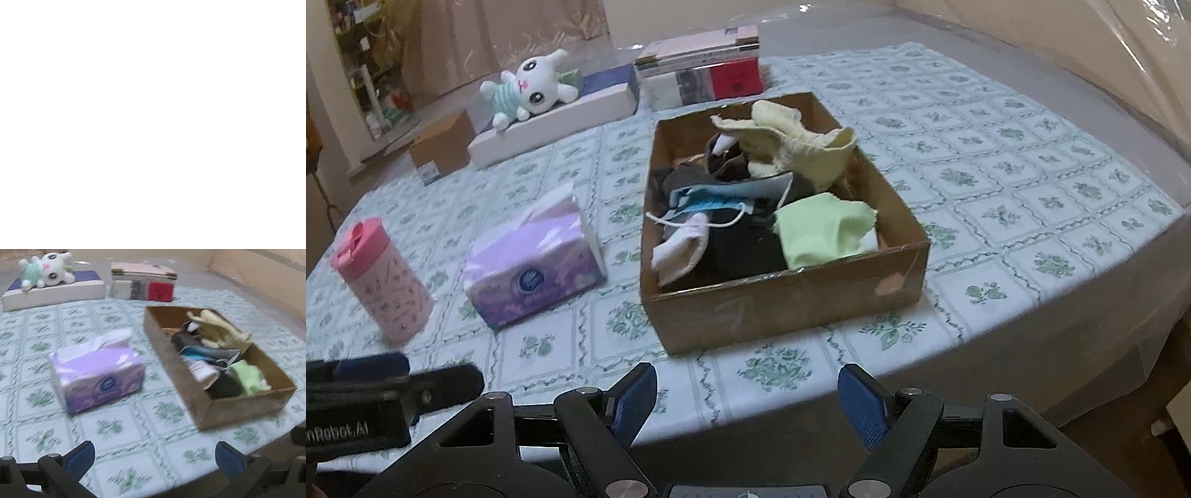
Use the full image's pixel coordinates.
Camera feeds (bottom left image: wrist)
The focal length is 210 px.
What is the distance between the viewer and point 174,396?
367mm

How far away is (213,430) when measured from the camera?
32.0 cm

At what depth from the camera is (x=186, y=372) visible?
33.5 centimetres

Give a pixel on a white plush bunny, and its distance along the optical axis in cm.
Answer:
(47,269), 56.9 cm

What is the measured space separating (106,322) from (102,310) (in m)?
0.08

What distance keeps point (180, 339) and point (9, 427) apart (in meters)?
0.33

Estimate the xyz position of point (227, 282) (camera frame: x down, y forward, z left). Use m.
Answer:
(-0.666, 1.390, -0.531)

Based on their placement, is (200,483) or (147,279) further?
(147,279)

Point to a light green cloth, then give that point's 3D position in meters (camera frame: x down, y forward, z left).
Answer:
[247,377], at (0.005, 0.368, -0.174)

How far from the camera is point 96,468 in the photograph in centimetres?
24.4

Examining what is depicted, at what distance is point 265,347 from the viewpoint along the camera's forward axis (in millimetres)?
628

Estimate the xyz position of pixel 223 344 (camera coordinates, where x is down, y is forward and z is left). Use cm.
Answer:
(-6.4, 43.8, -14.9)

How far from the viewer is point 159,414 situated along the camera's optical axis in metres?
0.33

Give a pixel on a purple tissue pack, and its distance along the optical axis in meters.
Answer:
[98, 377], 0.292 meters

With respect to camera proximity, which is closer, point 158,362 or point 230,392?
point 230,392

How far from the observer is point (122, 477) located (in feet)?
0.79

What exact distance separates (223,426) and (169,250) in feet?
5.27

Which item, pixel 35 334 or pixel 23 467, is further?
pixel 35 334

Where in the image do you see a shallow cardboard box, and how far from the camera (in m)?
(245, 409), 0.317 m

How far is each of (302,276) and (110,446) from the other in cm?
141.8

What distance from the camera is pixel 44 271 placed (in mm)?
569
